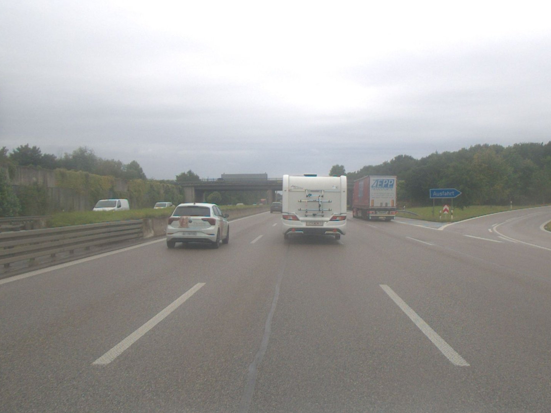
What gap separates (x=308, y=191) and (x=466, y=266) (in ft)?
26.2

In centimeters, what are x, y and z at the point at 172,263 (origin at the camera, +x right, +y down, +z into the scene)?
(-255, 136, 1558)

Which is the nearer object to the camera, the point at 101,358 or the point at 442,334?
the point at 101,358

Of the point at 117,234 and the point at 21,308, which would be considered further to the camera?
the point at 117,234

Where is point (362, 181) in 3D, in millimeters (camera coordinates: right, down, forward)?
(8755, -2412, 61567)

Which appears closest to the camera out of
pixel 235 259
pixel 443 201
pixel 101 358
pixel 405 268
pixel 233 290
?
pixel 101 358

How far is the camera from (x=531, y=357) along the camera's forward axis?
20.1 ft

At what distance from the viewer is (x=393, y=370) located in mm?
5817

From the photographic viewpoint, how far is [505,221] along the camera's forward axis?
56.7 m

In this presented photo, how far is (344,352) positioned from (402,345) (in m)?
0.75

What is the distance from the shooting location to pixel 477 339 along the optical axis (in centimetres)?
703

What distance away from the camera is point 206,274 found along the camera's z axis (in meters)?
13.5

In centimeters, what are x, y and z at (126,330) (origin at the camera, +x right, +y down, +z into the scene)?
(-176, 141, 746)

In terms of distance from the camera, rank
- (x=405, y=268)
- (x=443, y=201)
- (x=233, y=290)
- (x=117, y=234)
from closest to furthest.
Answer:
(x=233, y=290), (x=405, y=268), (x=117, y=234), (x=443, y=201)

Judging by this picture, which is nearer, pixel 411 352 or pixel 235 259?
pixel 411 352

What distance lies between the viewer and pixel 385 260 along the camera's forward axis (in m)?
16.7

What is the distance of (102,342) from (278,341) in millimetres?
1928

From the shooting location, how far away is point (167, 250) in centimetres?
1955

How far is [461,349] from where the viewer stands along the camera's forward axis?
655 cm

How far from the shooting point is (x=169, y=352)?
637 cm

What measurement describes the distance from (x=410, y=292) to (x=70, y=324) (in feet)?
18.6

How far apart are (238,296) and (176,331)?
283 cm

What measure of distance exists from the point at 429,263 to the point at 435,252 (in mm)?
3900
